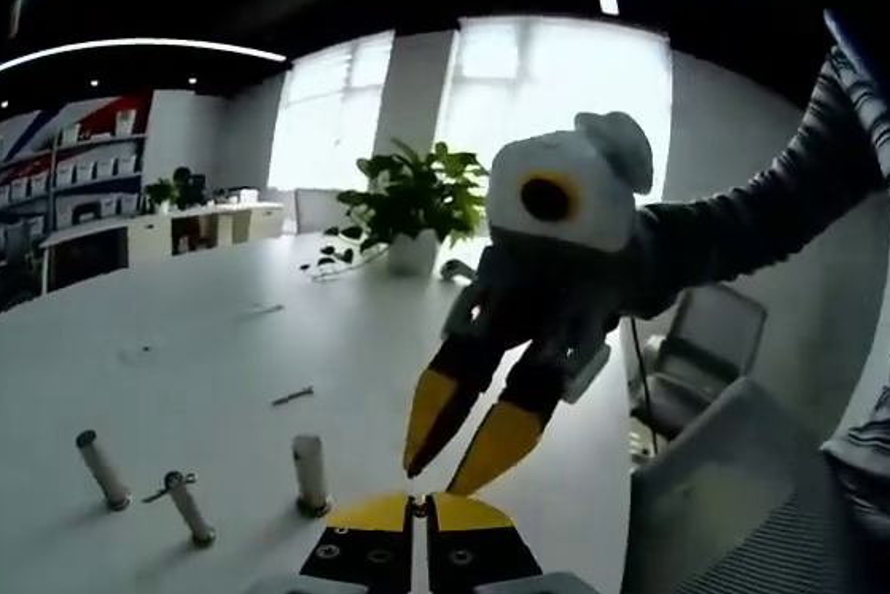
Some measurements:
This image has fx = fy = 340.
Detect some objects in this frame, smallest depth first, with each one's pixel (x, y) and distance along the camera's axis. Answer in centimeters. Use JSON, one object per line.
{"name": "metal cylinder", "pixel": [175, 483], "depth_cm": 14.7}
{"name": "metal cylinder", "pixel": [314, 500], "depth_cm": 21.6}
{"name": "green potted plant", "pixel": [413, 204], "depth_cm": 77.4}
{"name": "gray mesh chair", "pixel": [316, 211], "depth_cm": 159.8}
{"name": "green potted plant", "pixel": [161, 193], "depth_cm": 221.1}

